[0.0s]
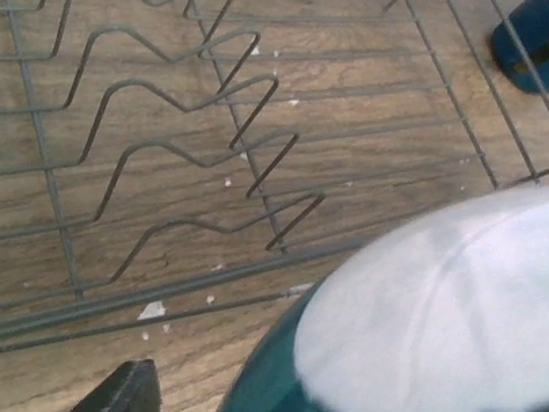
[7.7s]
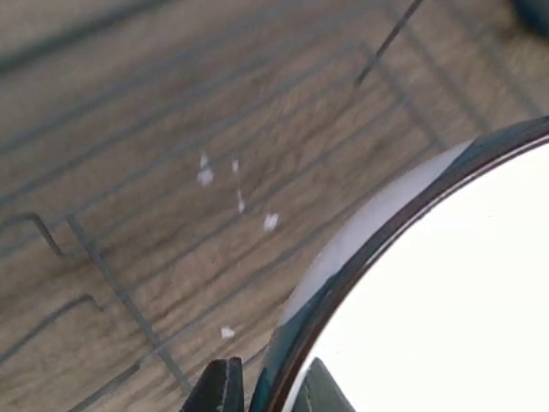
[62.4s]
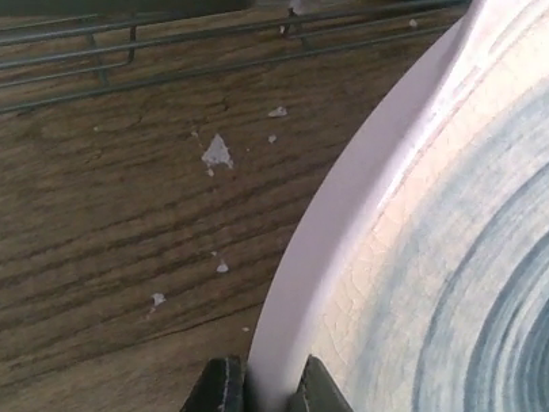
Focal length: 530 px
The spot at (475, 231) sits 112 millimeters from the camera.
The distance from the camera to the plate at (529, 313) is 121 millimeters.
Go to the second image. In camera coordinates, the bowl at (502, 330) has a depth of 116 millimeters.
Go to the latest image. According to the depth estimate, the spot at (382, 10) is 329 millimeters from the camera.
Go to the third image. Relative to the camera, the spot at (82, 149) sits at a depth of 250 millimeters.
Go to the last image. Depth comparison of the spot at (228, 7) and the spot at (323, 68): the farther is the spot at (323, 68).
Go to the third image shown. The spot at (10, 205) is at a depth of 233 millimeters.
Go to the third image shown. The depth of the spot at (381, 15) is 327 millimeters.
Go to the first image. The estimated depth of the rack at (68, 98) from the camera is 269 millimeters.
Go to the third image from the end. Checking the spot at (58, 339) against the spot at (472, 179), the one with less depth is the spot at (58, 339).
